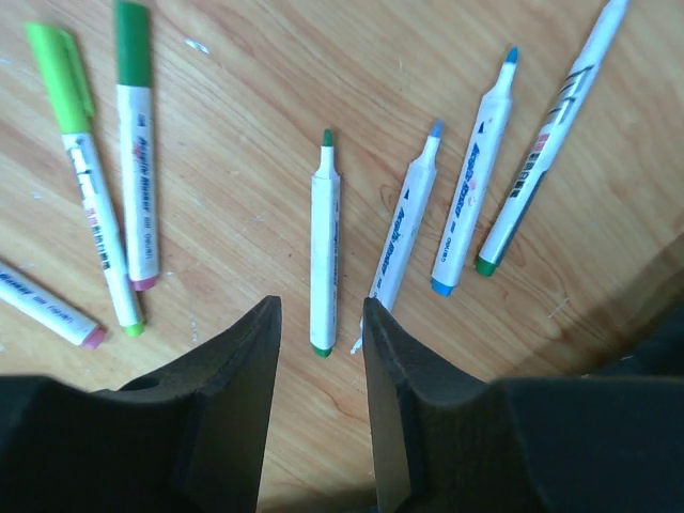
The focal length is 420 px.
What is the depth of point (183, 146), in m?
0.185
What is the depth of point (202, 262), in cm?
20.5
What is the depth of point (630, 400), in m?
0.033
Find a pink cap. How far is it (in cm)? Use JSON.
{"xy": [96, 337], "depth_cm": 21.3}
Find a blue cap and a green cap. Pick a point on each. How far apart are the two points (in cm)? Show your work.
Blue cap: pixel (442, 289), depth ≈ 20.1 cm
Green cap: pixel (56, 52), depth ≈ 16.2 cm
Gap across the image ≈ 18.8 cm
Depth gap = 20.1 - 16.2 = 3.9 cm
Distance = √(gap across the image² + depth gap²) = √(18.8² + 3.9²) = 19.2 cm
